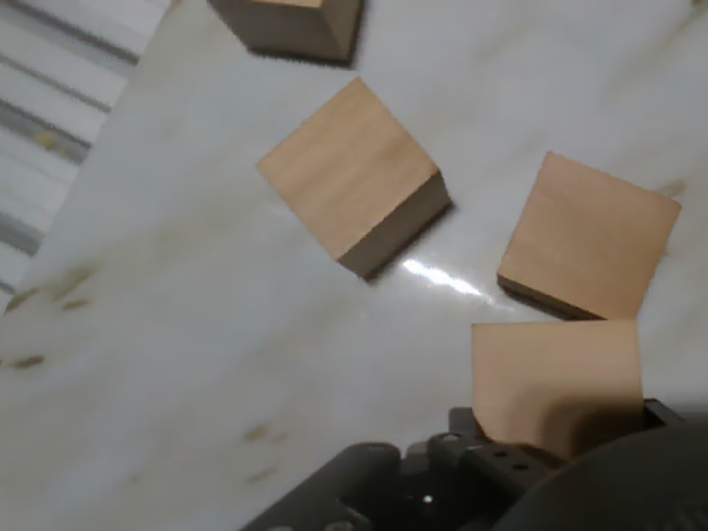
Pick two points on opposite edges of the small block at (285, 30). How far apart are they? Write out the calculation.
Actual size ≈ 5.2 cm
Opposite edges: (232, 30), (356, 30)
Apparent size = 356 - 232 = 124 px
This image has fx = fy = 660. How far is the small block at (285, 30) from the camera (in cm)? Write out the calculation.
Distance from the camera = focal length · actual size / apparent size = 660 · 5.2 / 124 = 27.7 cm
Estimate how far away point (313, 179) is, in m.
0.242
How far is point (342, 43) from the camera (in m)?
0.284
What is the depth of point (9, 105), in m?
0.311
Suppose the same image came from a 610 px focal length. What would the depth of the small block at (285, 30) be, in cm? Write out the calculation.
Distance from the camera = focal length · actual size / apparent size = 610 · 5.2 / 124 = 25.6 cm
